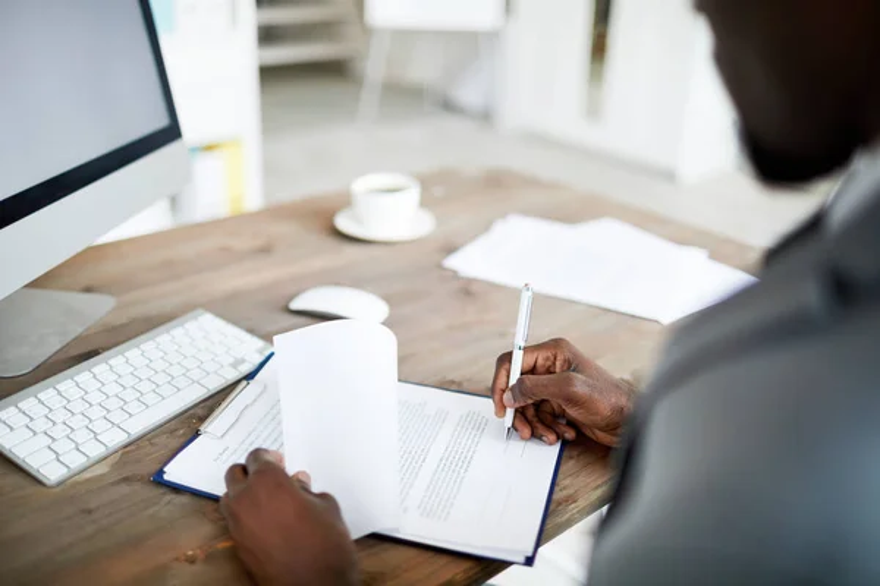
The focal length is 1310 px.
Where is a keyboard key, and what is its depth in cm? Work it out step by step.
Pixel: (165, 409)
Edges: (122, 428), (206, 388)
Size in the image = sqrt((206 - 122)^2 + (428 - 388)^2) = 93 px
Real size: about 8.6 cm
Distance from the camera = focal length * real size / size in the image = 1310 * 8.6 / 93 = 121.1 cm
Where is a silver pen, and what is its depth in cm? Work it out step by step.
Pixel: (518, 349)
Edges: (505, 440), (527, 283)
Size in the image = sqrt((527 - 505)^2 + (440 - 283)^2) = 159 px
Real size: about 14.8 cm
Distance from the camera = focal length * real size / size in the image = 1310 * 14.8 / 159 = 121.9 cm
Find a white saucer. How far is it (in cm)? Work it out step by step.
Pixel: (363, 233)
Edges: (333, 224), (434, 227)
Size in the image = sqrt((434 - 333)^2 + (227 - 224)^2) = 101 px
Real size: about 12.7 cm
Distance from the camera = focal length * real size / size in the image = 1310 * 12.7 / 101 = 164.7 cm
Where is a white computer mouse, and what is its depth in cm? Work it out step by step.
Pixel: (341, 303)
Edges: (292, 301), (389, 309)
Size in the image = sqrt((389 - 292)^2 + (309 - 301)^2) = 97 px
Real size: about 10.4 cm
Distance from the camera = focal length * real size / size in the image = 1310 * 10.4 / 97 = 140.5 cm
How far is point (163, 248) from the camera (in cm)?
156.9
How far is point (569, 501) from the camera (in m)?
1.128
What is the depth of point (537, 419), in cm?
121.4
